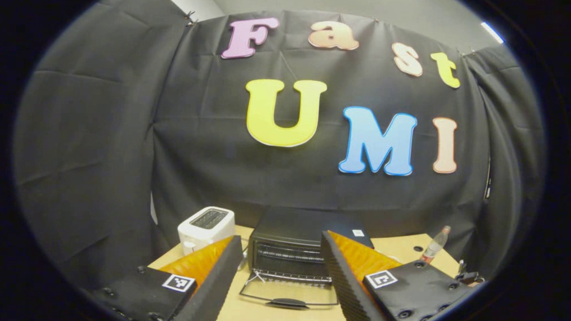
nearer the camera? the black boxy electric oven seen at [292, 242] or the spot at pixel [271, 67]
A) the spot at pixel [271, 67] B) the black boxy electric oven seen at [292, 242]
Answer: B
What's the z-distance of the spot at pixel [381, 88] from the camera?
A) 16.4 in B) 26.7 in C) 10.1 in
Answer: B
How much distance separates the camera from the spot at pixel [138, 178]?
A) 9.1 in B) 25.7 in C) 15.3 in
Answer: B
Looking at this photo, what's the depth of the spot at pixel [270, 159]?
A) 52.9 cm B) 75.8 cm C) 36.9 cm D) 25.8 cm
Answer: B
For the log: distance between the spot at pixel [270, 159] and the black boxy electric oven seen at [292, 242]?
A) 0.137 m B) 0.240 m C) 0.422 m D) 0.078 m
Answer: C
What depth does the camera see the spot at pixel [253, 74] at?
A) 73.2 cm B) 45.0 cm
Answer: A
